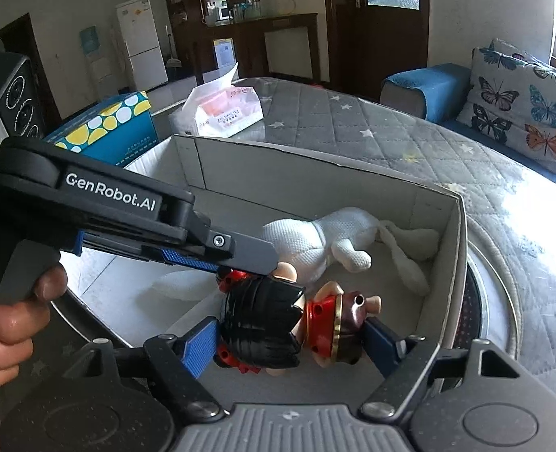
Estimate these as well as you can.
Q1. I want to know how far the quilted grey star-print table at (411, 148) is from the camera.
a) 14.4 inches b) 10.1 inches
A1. a

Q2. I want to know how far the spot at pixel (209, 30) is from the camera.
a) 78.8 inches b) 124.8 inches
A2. a

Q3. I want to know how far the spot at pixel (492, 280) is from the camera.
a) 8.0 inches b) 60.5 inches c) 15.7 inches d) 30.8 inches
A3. a

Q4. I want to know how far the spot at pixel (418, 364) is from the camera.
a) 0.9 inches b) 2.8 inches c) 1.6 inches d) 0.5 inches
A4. b

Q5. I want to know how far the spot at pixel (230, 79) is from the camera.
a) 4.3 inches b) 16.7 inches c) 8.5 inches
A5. b

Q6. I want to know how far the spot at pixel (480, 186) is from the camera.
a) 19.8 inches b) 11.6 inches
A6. b

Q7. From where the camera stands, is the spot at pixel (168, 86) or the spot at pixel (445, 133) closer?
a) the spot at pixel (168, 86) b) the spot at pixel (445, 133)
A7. b

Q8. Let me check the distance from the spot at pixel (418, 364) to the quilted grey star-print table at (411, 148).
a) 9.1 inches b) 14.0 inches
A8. b

